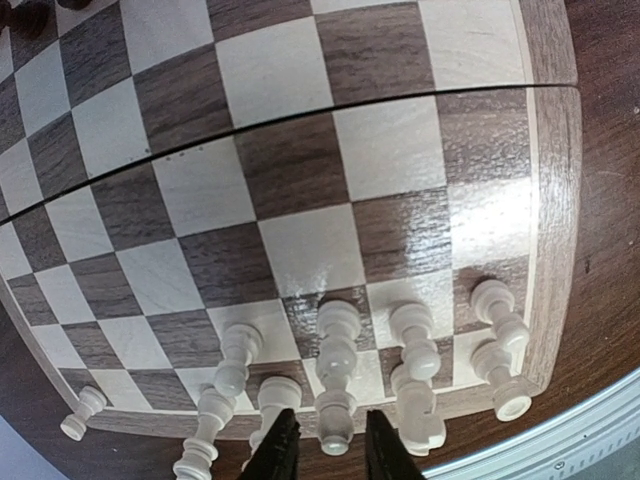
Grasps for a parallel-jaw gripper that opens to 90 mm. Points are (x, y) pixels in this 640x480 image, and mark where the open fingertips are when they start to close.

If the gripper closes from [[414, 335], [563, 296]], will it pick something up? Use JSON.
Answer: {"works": false, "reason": "blocked"}

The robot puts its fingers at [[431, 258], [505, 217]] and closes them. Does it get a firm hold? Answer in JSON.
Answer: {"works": false, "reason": "misses"}

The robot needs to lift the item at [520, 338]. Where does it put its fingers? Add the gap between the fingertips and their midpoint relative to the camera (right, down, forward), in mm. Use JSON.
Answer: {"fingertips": [[452, 335], [533, 274]], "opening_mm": 37, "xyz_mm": [58, 20, 109]}

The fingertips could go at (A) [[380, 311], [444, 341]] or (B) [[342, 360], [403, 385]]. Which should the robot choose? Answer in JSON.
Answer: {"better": "A", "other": "misses"}

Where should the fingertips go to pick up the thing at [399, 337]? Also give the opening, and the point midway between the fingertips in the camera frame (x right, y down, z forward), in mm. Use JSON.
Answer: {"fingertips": [[390, 351], [440, 306]], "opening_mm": 25, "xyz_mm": [30, 28, 114]}

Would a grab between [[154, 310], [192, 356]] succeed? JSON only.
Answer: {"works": false, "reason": "misses"}

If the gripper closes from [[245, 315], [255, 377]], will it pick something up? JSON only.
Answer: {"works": true}

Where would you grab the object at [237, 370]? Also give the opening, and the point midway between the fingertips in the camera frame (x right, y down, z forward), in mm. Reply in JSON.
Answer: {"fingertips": [[221, 312], [257, 377]], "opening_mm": 33, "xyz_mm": [-33, 37, 120]}

